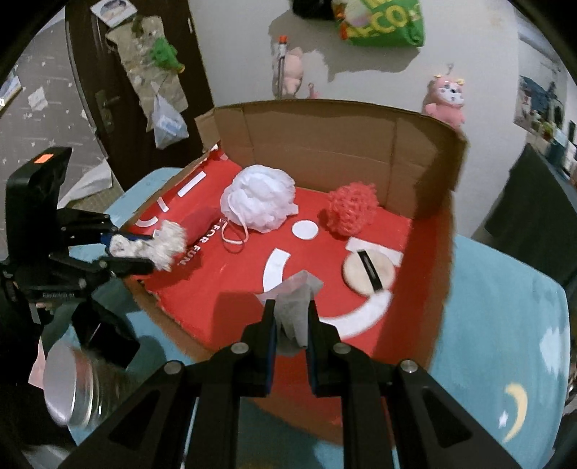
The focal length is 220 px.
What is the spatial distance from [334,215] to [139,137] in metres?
1.261

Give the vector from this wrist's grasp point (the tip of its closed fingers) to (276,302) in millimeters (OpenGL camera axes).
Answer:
(-8, 8, 12)

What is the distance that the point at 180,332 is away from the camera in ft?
0.585

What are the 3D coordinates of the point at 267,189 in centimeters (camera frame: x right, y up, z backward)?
(-2.5, 6.7, -24.0)

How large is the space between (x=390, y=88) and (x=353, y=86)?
0.172 metres

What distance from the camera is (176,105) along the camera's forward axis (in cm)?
99.6

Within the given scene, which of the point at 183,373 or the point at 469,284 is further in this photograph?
the point at 469,284

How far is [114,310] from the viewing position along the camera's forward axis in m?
0.233

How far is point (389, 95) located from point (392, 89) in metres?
0.033

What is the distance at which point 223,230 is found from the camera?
0.285 meters

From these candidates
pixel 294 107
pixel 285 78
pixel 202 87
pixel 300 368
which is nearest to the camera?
pixel 300 368

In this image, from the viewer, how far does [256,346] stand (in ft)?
0.267

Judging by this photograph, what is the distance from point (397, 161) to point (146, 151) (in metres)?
1.307

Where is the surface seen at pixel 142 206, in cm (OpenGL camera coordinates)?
(-20.7, 6.1, -25.9)

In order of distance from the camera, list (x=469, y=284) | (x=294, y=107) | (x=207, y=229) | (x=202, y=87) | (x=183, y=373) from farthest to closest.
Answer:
(x=202, y=87) > (x=207, y=229) > (x=294, y=107) > (x=469, y=284) > (x=183, y=373)

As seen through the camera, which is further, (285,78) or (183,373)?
(285,78)

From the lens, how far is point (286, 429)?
13.8 centimetres

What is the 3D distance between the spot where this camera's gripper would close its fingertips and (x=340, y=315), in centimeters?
8.5

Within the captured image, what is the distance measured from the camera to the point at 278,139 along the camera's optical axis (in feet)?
0.927

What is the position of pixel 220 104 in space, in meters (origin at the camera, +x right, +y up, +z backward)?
(-0.466, 0.997, -1.220)

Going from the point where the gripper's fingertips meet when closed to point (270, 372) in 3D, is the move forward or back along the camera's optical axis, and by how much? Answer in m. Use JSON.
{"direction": "back", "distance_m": 0.057}

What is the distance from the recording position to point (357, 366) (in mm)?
67

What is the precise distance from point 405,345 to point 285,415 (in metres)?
0.105

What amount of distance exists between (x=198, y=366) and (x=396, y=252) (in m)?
0.229

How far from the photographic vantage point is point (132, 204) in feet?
1.376

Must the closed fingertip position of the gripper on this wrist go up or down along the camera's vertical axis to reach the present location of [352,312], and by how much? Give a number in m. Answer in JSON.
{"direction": "down", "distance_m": 0.022}

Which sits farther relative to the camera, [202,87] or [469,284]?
[202,87]
